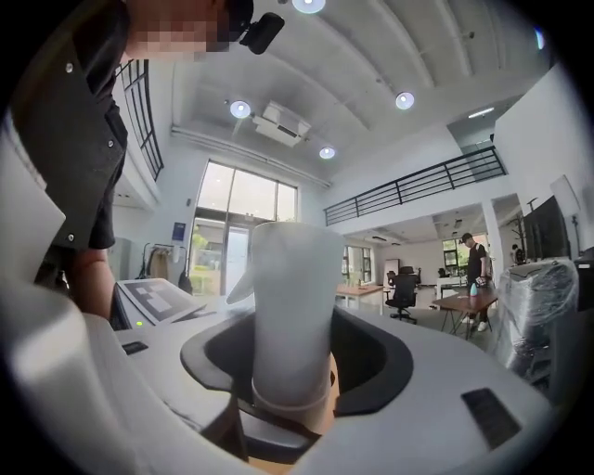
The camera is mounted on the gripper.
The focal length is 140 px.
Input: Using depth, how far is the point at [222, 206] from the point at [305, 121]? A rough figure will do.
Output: 14 ft
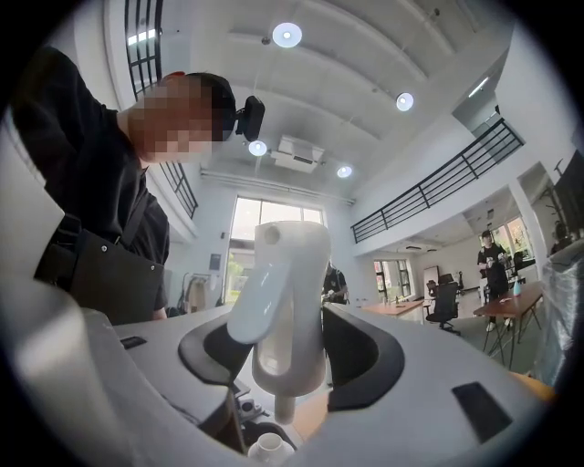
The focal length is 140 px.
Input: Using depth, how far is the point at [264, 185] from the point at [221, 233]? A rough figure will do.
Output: 9 ft
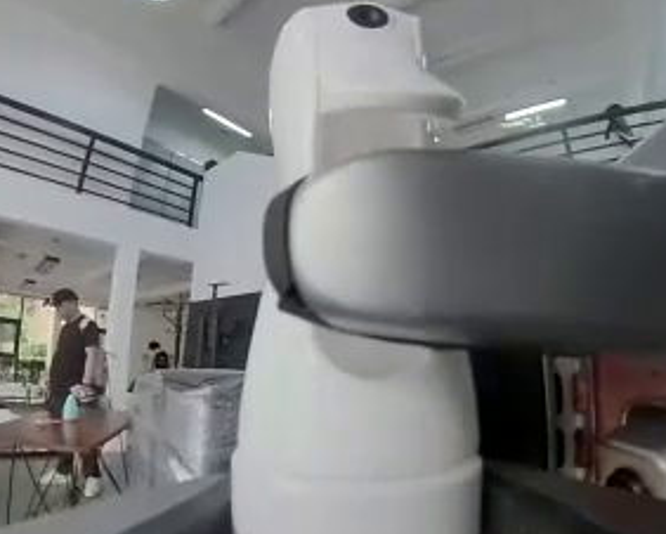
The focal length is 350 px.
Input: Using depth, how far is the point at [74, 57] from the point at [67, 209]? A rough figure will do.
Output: 8 ft
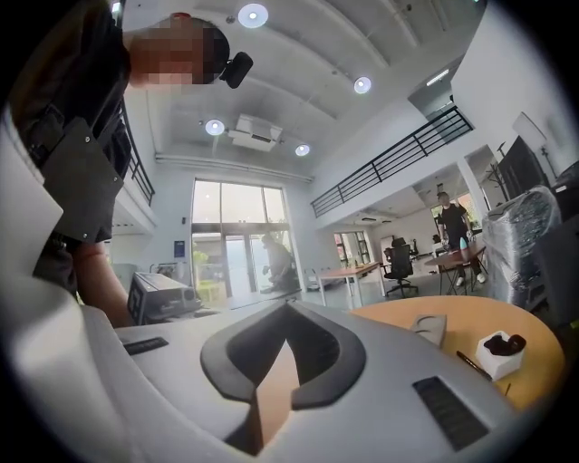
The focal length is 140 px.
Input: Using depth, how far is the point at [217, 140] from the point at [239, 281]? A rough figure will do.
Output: 18 ft
